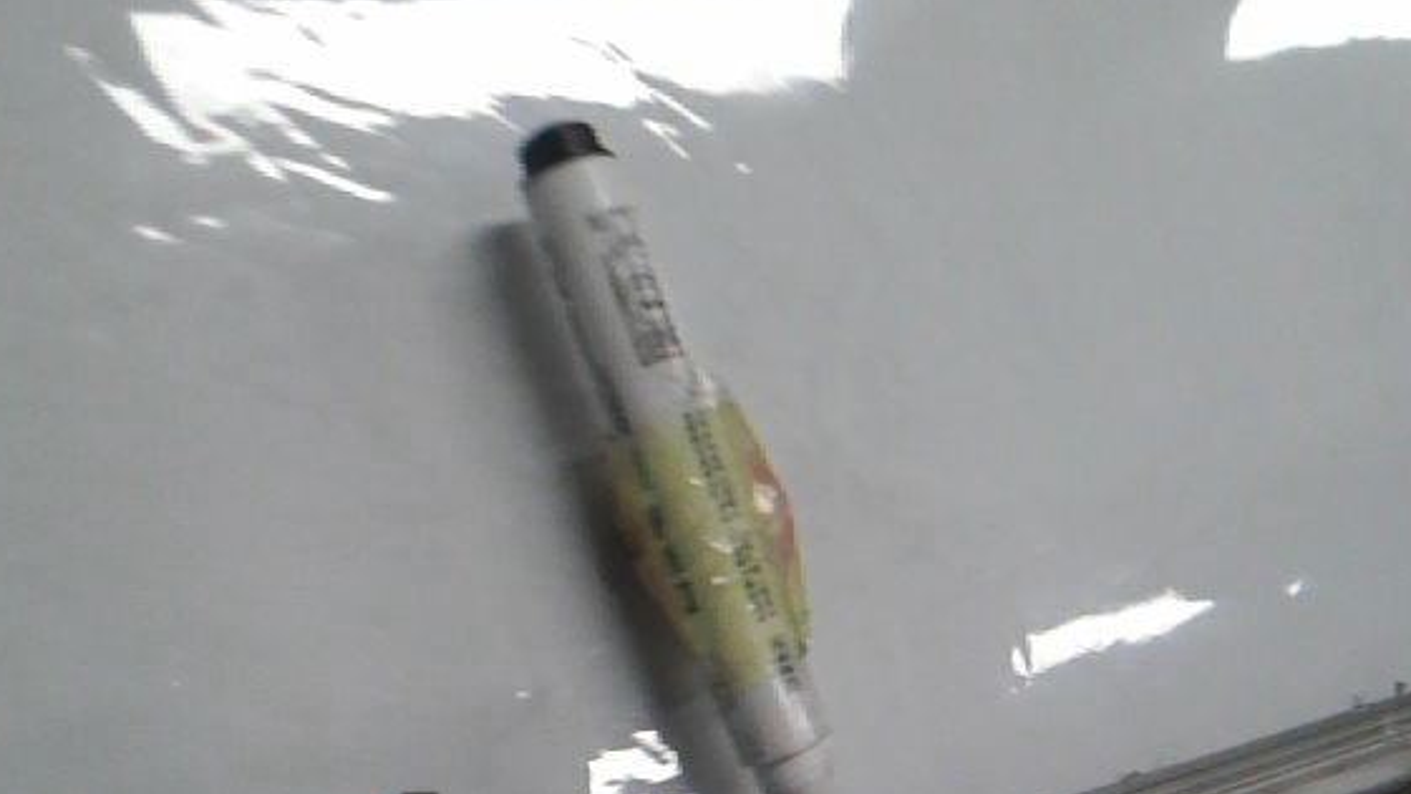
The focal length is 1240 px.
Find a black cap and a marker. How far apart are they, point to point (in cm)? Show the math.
Black cap: at (563, 142), depth ≈ 19.2 cm
Marker: at (704, 510), depth ≈ 19.1 cm
Gap across the image ≈ 6.0 cm
Depth gap = 19.2 - 19.1 = 0.1 cm
Total distance = sqrt(gap across the image^2 + depth gap^2) = sqrt(6.0^2 + 0.1^2) = 6.0 cm
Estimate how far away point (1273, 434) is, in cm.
26.4
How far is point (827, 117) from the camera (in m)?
0.226
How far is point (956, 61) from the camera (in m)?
0.238
